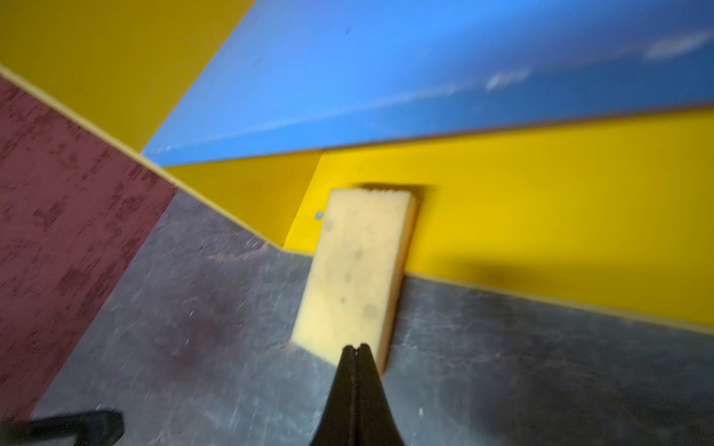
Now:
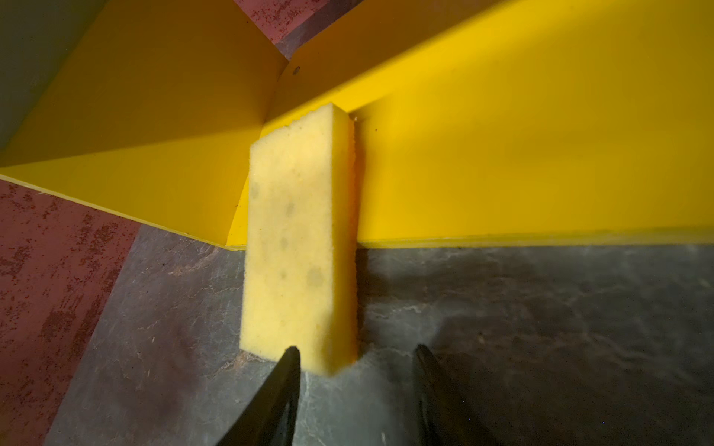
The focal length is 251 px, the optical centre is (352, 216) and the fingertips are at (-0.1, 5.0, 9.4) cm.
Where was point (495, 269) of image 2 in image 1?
[511, 311]
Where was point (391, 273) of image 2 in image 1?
[434, 299]
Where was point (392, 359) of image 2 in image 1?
[431, 359]
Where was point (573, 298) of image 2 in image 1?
[560, 338]
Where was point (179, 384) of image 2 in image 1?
[225, 355]
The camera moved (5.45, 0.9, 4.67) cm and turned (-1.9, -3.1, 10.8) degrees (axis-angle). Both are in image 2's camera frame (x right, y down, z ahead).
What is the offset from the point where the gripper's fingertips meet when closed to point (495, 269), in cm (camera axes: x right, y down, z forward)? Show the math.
Match in image 1: (511, 311)
Lens distortion: small
Without the rotation = (511, 311) rotated by (1.9, 3.1, -10.8) degrees = (544, 272)
Disparity in x = 544 - 495 = 49 px
Pixels from centre = 544 - 352 = 192 px
Depth = (focal length * move right - pixels from centre * move ahead) / disparity = (251 * 5.45 - 192 * 4.67) / 49 = (1367.95 - 896.64) / 49 = 471.31 / 49 = 9.6 cm
Right of the camera = (x - centre x) * depth / focal length = (495 - 352) * 9.6 / 251 = 5.5 cm
Down from the camera = (y - centre y) * depth / focal length = (269 - 216) * 9.6 / 251 = 2.0 cm
From the fingertips = (right, down, depth) - fingertips = (5.5, 2.0, 9.6) - (-0.1, 5.0, 9.4) = (5.6, -3.0, 0.2) cm
Between the fingers? no
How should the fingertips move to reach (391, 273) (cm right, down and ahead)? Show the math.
Match in image 1: (434, 299)
Lens distortion: small
Without the rotation = (434, 299) rotated by (1.9, 3.1, -10.8) degrees = (462, 273)
Disparity in x = 462 - 391 = 71 px
Pixels from centre = 462 - 352 = 110 px
Depth = (focal length * move right - pixels from centre * move ahead) / disparity = (251 * 5.45 - 110 * 4.67) / 71 = (1367.95 - 513.7) / 71 = 854.25 / 71 = 12.0 cm
Right of the camera = (x - centre x) * depth / focal length = (391 - 352) * 12.0 / 251 = 1.9 cm
Down from the camera = (y - centre y) * depth / focal length = (273 - 216) * 12.0 / 251 = 2.7 cm
From the fingertips = (right, down, depth) - fingertips = (1.9, 2.7, 12.0) - (-0.1, 5.0, 9.4) = (2.0, -2.3, 2.6) cm
Between the fingers? no
